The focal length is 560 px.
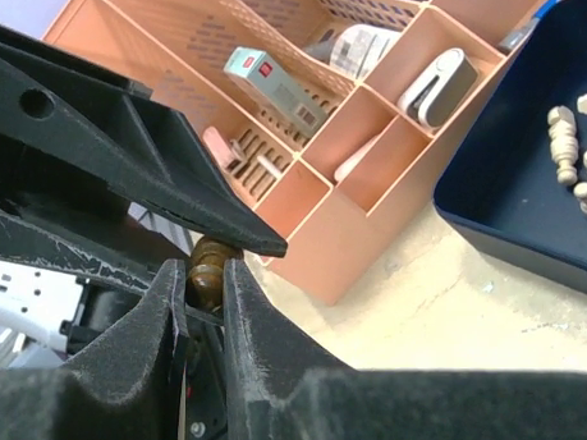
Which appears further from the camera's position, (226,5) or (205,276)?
(226,5)

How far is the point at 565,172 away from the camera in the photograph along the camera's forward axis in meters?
0.402

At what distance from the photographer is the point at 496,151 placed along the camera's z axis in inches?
17.26

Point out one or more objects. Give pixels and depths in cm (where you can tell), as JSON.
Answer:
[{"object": "blue tray", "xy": [579, 267], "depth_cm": 32.8}, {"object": "orange organiser", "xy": [274, 50]}]

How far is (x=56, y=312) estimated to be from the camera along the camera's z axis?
0.456 meters

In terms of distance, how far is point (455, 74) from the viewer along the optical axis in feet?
1.521

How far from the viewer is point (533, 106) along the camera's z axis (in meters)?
0.447

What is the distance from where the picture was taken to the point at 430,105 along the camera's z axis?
18.23 inches

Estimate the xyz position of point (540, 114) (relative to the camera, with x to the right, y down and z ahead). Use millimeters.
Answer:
(185, -80, 451)

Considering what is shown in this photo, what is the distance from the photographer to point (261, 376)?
2.84 inches

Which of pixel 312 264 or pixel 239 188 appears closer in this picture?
pixel 312 264

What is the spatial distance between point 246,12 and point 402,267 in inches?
11.41

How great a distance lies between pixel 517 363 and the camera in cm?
37.9

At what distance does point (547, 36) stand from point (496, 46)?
0.161 ft

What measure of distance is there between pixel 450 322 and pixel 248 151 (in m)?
0.360

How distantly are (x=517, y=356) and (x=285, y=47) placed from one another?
0.352 m

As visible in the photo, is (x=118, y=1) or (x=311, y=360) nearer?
(x=311, y=360)

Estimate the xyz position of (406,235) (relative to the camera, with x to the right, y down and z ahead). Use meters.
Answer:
(0.092, 0.013, 0.485)
